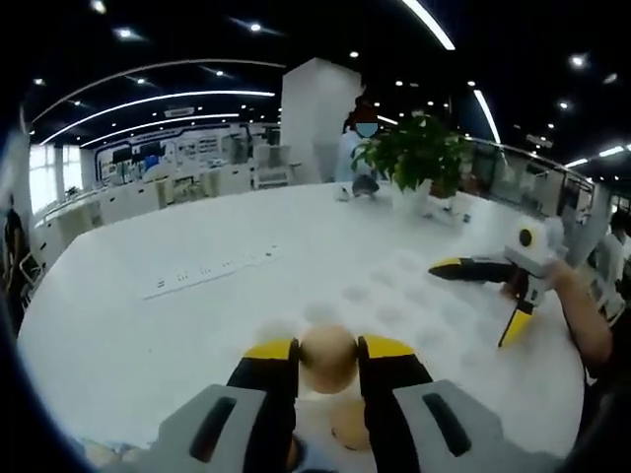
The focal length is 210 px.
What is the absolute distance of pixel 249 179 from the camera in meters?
2.41

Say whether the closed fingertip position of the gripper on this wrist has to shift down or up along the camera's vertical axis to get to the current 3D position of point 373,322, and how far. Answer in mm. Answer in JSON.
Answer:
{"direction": "down", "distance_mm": 31}

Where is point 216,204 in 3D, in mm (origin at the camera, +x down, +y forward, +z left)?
(-135, 703, 402)

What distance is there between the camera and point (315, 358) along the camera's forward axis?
0.10 metres

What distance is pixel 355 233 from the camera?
0.48 m

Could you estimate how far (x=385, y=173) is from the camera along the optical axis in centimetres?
69.2

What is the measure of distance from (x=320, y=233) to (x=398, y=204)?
13.67 inches

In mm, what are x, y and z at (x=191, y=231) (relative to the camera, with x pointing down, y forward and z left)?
(-24, 463, 341)

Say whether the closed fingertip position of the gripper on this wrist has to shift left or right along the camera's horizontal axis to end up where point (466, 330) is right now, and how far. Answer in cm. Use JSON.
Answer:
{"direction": "right", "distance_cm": 15.6}

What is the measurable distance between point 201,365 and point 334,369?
0.496 feet

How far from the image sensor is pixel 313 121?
2794mm

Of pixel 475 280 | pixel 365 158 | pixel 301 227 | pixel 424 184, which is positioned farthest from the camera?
pixel 365 158

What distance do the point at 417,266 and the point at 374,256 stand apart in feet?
0.33

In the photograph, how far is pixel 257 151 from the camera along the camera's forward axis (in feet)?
8.91

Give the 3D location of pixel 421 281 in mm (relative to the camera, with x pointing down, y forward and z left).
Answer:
(55, 255, -131)

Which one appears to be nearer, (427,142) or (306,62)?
(427,142)

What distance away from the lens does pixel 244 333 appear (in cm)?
20.2

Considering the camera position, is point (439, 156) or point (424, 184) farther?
point (424, 184)

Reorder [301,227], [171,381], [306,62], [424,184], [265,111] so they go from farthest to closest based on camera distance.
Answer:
1. [265,111]
2. [306,62]
3. [424,184]
4. [301,227]
5. [171,381]

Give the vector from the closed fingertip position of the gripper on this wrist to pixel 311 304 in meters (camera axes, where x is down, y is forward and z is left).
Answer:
(0.018, 0.089, 0.011)

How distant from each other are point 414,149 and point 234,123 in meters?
5.63

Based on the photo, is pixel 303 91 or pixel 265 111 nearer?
pixel 303 91

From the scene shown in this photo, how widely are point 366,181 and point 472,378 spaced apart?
0.79m

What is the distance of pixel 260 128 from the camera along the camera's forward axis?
4.58 metres

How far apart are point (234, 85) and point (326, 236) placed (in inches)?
187.37

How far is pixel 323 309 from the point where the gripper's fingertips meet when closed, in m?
0.09

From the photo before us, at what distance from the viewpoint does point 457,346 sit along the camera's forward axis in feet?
0.50
